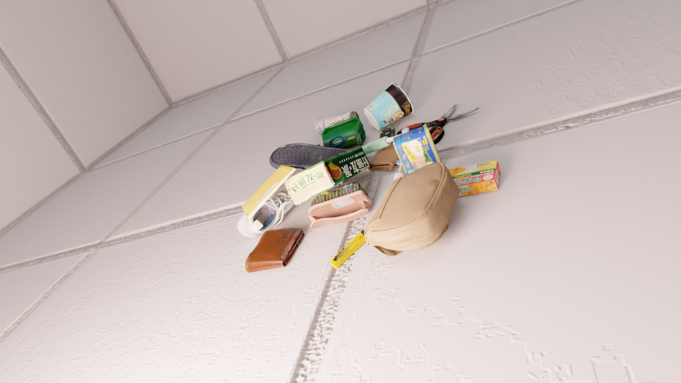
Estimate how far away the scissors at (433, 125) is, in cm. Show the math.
Edges: (397, 134), (478, 108)
Physical size across the view: about 22.9 cm
Size in pixels = sqrt((478 - 397)^2 + (134 - 108)^2) = 85 px
Focal length: about 490 px
Depth = focal length * physical size / size in pixels = 490 * 22.9 / 85 = 132.0 cm
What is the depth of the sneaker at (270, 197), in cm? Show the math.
Edges: (296, 169), (237, 230)
Physical size across the view: about 21.0 cm
Size in pixels = sqrt((296 - 237)^2 + (230 - 169)^2) = 85 px
Depth = focal length * physical size / size in pixels = 490 * 21.0 / 85 = 121.1 cm
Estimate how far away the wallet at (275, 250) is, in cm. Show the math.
Edges: (246, 270), (302, 230)
Physical size across the view: about 15.1 cm
Size in pixels = sqrt((302 - 246)^2 + (270 - 230)^2) = 69 px
Depth = focal length * physical size / size in pixels = 490 * 15.1 / 69 = 107.2 cm
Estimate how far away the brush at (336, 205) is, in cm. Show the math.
Edges: (308, 217), (368, 195)
Physical size across the view: about 14.0 cm
Size in pixels = sqrt((368 - 308)^2 + (217 - 195)^2) = 64 px
Depth = focal length * physical size / size in pixels = 490 * 14.0 / 64 = 107.2 cm
